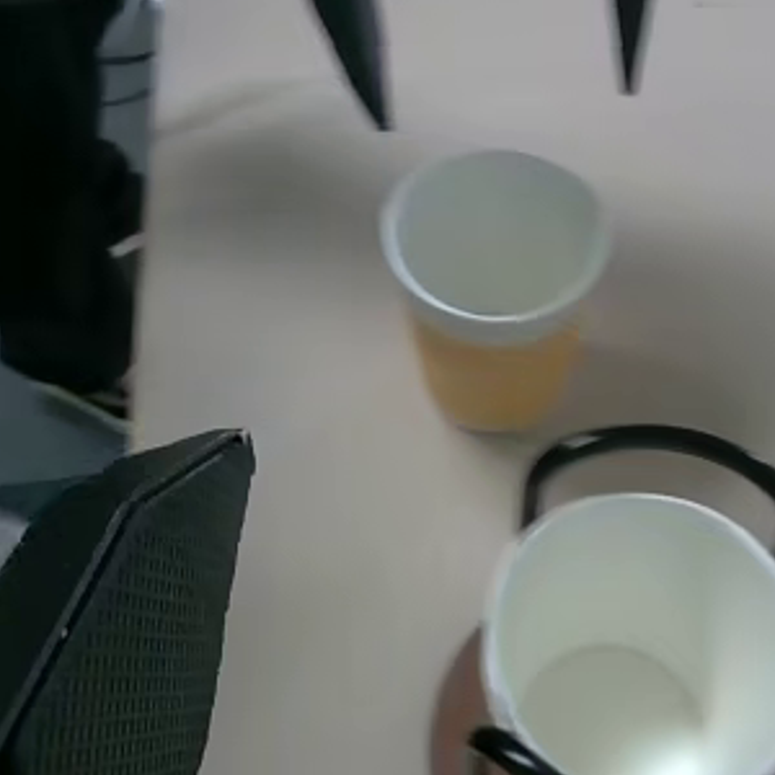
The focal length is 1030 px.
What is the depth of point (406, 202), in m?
0.336
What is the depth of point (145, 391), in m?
0.387
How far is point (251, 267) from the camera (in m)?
0.423
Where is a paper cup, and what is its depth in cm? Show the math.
Pixel: (497, 233)
Edges: (468, 155), (550, 406)
Span in pixels = sqrt((550 - 468)**2 + (406 - 155)**2) = 264 px
Physical span ~ 9.5 cm
Depth = focal length * physical span / span in pixels = 1030 * 9.5 / 264 = 37.1 cm
